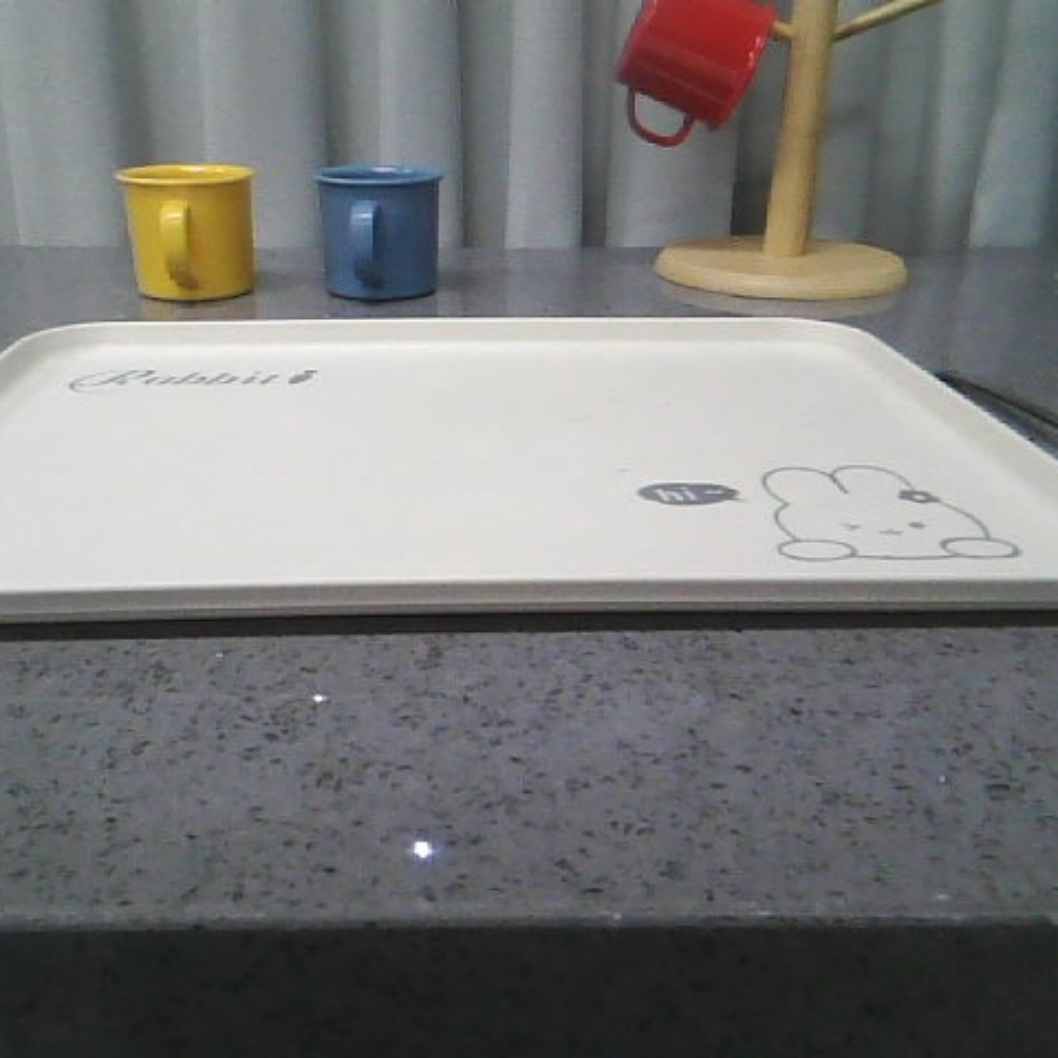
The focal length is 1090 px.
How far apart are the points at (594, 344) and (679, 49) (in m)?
0.218
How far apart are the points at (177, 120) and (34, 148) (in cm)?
11.4
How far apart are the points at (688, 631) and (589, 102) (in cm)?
63.2
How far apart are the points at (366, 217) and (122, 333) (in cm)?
15.5
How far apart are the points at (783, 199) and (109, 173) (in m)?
0.459
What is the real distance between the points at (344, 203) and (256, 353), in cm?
13.9
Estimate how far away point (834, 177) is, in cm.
76.3
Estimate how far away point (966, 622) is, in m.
0.278
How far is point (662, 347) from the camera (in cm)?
50.7
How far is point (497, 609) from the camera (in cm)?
26.9
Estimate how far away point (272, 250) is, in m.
0.777
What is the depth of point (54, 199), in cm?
76.3
